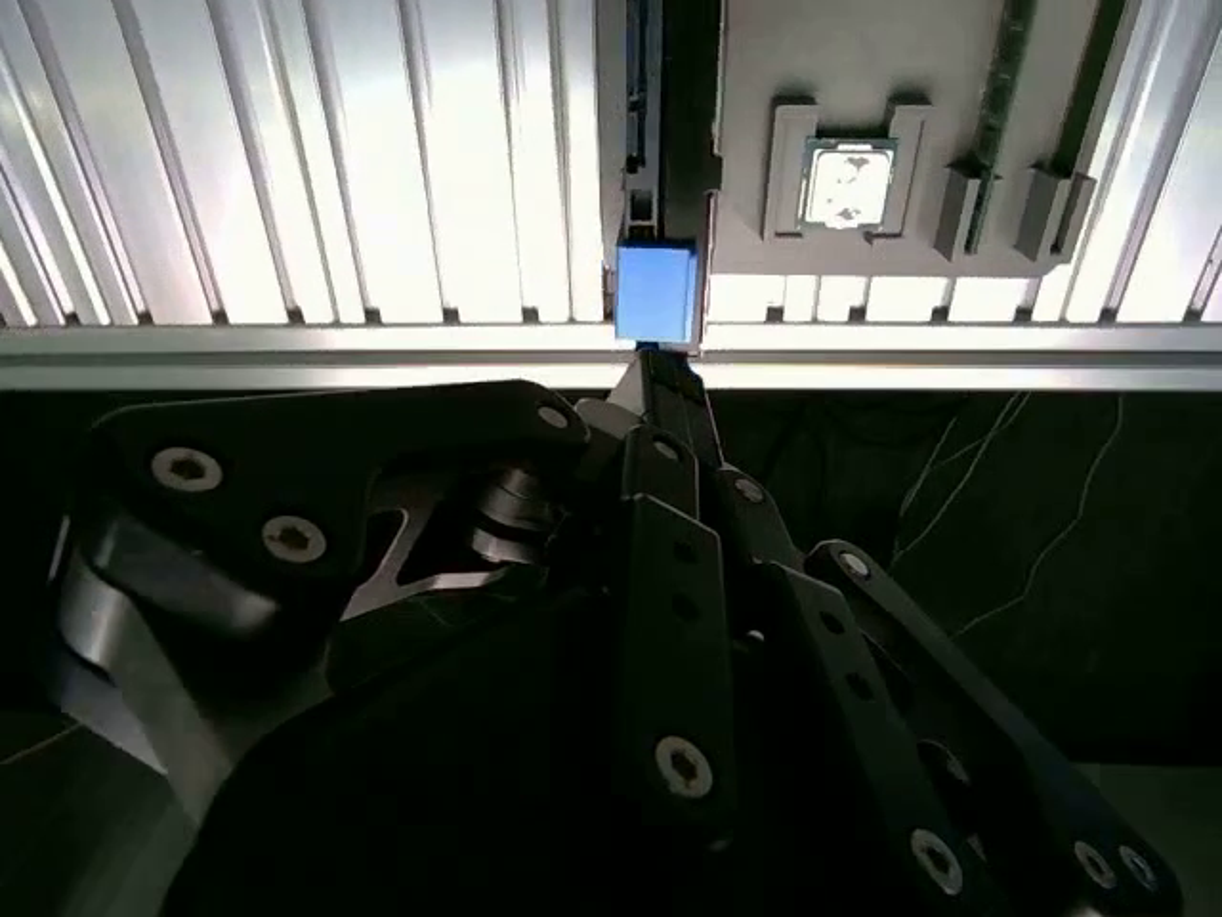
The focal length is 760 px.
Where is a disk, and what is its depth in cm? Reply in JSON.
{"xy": [657, 293], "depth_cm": 19.9}
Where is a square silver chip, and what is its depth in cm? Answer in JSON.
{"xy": [850, 188], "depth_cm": 31.5}
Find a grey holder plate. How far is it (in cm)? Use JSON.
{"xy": [858, 58], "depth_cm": 30.0}
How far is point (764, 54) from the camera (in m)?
0.30
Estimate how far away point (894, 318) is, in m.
0.36
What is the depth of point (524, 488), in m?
0.11
